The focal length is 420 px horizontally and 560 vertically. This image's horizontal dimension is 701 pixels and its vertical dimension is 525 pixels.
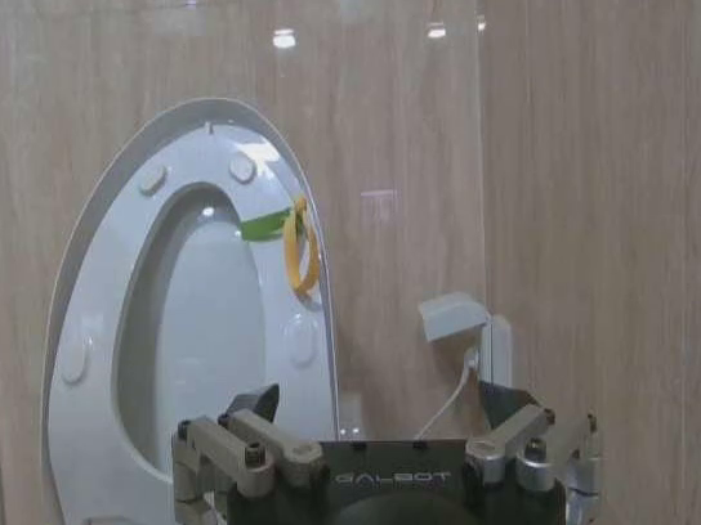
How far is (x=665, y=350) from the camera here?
364 millimetres

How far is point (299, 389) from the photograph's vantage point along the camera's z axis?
520mm

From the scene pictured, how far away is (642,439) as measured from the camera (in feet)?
1.30

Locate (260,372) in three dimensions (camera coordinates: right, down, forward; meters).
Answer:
(-0.126, 0.117, 0.597)

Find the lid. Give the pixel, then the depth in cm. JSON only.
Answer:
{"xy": [206, 301], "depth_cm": 62.2}

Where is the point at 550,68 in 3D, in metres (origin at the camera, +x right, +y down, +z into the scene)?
(0.272, -0.197, 0.559)

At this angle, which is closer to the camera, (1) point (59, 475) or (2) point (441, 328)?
(1) point (59, 475)

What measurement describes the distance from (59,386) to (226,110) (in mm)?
366

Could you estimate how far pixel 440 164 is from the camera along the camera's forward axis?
34.32 inches

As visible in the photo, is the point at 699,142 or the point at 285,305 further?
the point at 285,305

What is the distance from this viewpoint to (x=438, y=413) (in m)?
0.86

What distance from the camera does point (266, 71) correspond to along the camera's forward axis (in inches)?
35.28

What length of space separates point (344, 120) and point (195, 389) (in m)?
0.50

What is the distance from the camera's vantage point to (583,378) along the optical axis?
500 mm

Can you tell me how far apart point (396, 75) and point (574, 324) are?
1.761 feet

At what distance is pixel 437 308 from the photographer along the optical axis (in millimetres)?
779

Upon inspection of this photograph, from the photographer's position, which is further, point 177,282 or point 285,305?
point 177,282

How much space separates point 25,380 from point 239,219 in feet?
2.29
